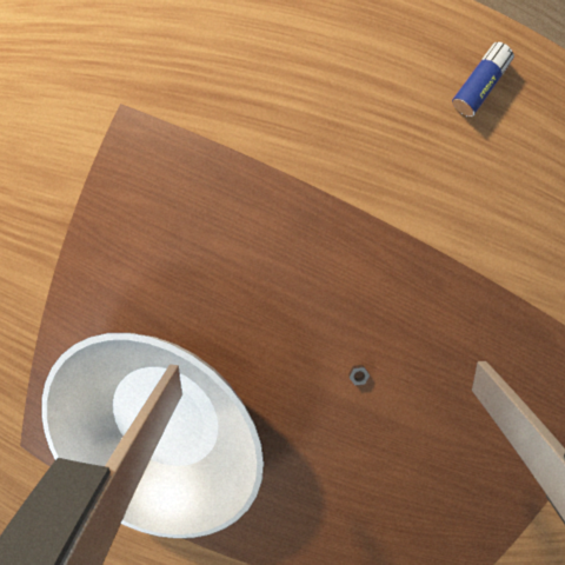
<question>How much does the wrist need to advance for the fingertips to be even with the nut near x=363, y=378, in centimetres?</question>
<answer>about 7.6 cm</answer>
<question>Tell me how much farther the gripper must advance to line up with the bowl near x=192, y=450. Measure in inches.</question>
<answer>about 2.8 in</answer>
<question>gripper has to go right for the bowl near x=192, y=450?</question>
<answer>no</answer>
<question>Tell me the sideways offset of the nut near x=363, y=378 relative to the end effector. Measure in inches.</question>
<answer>right: 0.9 in</answer>
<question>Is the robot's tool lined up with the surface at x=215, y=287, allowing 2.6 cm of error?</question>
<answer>no</answer>
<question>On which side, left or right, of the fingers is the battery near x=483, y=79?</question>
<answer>right</answer>
